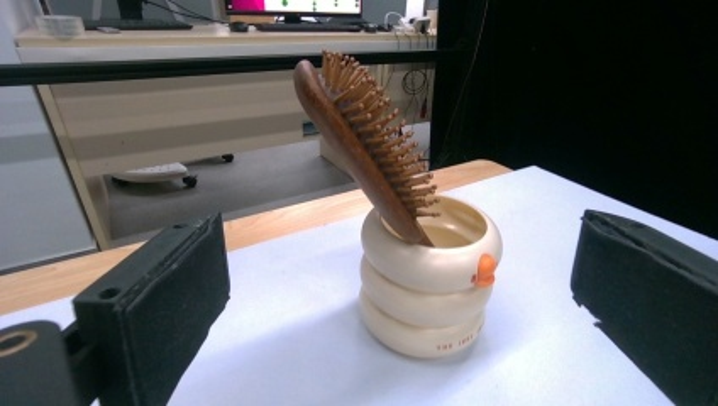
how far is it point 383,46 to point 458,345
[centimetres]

Approximately 144.7 centimetres.

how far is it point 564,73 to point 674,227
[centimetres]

Approximately 103.0 centimetres.

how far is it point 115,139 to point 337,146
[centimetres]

Approximately 129.4 centimetres.

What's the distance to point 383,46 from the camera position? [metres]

Approximately 1.506 metres.

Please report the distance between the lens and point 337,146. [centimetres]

Approximately 19.2 centimetres.

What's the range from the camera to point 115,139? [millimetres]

Approximately 1200 millimetres.

